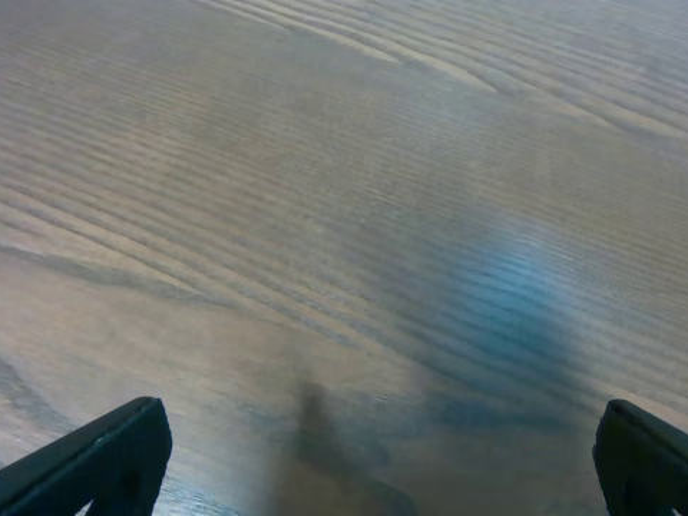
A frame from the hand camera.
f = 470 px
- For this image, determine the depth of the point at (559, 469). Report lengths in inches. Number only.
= 6.7
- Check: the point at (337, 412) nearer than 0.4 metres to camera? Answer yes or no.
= Yes
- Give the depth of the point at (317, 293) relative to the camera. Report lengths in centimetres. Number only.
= 20.5
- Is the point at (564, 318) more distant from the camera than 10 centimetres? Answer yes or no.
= Yes
